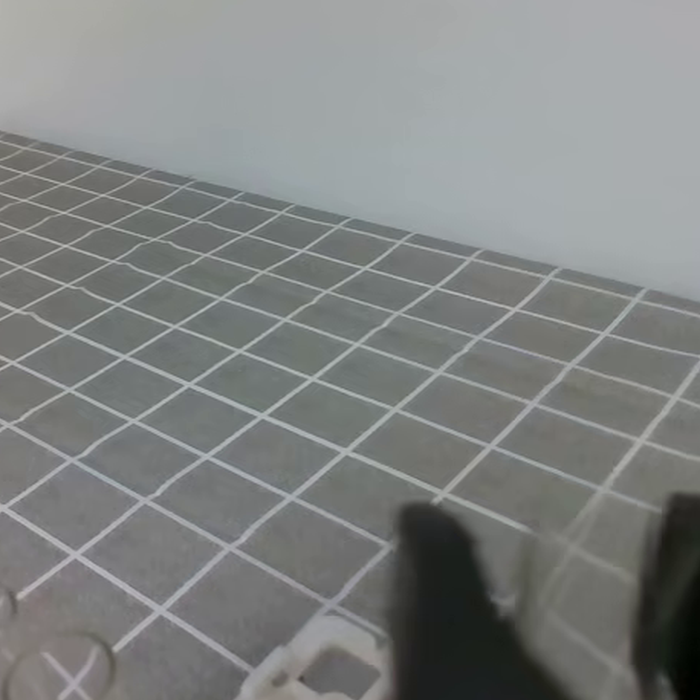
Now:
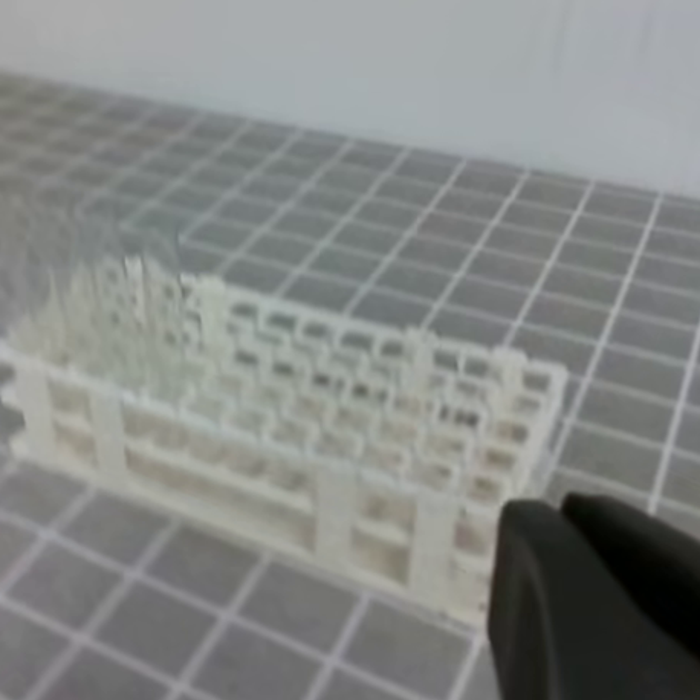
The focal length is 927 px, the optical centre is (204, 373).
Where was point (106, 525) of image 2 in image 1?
out of view
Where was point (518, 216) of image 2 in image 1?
out of view
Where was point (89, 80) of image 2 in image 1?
[291, 201]
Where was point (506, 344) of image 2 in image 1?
out of view
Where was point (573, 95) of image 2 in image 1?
out of view
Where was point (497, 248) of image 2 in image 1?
out of view
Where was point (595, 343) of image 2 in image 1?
out of view
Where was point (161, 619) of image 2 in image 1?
out of view
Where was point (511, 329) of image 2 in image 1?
out of view
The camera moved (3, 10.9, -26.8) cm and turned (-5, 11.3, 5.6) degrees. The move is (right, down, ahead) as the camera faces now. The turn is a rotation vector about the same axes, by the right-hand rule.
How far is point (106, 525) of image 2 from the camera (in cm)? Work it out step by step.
Match in image 1: out of view, so can't triangulate
Depth by eye ≈ 44.6 cm
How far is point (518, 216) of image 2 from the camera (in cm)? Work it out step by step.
Match in image 1: out of view, so can't triangulate
Depth by eye ≈ 66.9 cm
